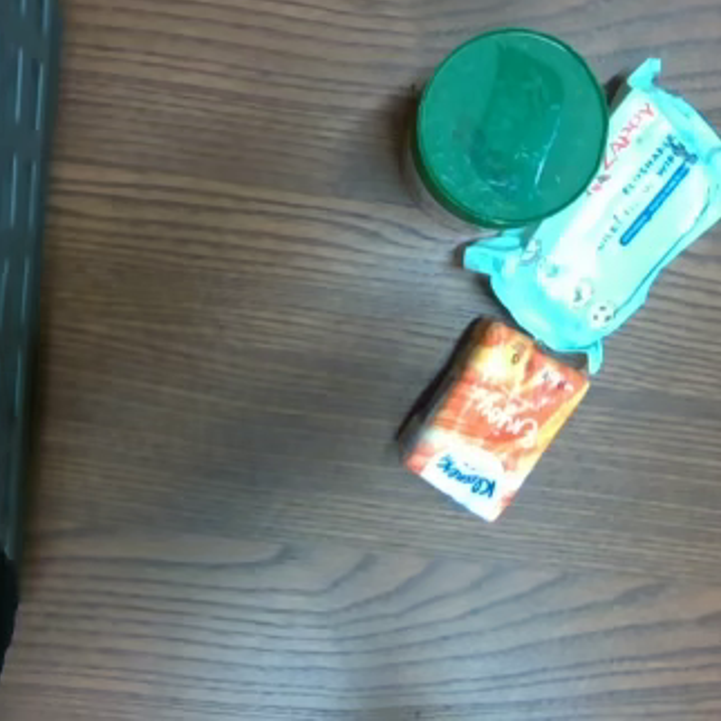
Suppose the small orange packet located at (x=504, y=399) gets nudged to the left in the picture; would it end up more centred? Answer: Yes.
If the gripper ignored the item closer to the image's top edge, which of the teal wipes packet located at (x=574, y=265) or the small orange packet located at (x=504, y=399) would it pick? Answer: The small orange packet.
